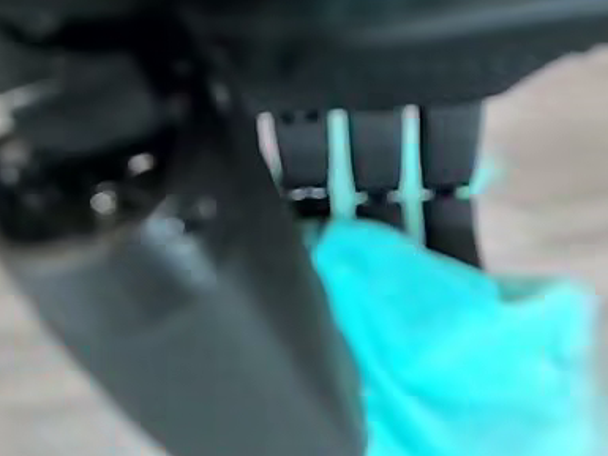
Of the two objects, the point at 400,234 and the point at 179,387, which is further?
the point at 400,234

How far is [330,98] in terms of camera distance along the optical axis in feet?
0.236

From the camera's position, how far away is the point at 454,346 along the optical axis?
0.388 feet

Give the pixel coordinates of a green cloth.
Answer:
(471,396)

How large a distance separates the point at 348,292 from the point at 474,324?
34 millimetres

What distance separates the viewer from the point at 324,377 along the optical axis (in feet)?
0.256

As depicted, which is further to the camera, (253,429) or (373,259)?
(373,259)

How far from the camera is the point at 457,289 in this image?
125 mm

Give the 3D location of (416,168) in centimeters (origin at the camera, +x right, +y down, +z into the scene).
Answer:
(3.8, -2.0, 15.8)

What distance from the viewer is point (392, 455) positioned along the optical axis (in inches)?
4.49

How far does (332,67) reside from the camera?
0.061 meters

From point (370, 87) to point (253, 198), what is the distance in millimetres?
24

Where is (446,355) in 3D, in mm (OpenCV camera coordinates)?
(35, 32, 118)

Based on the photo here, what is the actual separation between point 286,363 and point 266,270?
0.016 meters

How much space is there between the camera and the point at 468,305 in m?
0.122

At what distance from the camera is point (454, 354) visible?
0.118 m
